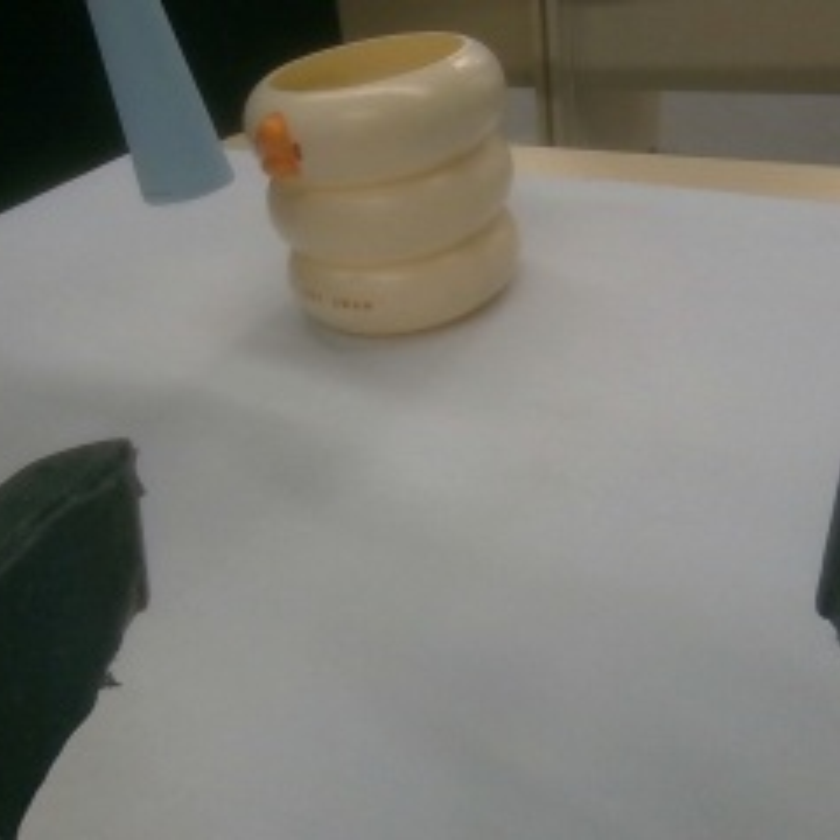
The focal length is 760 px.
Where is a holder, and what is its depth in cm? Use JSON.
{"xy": [397, 187], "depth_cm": 27.8}
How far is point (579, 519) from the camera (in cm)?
22.4
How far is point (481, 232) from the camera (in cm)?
30.7
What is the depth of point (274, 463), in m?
0.27
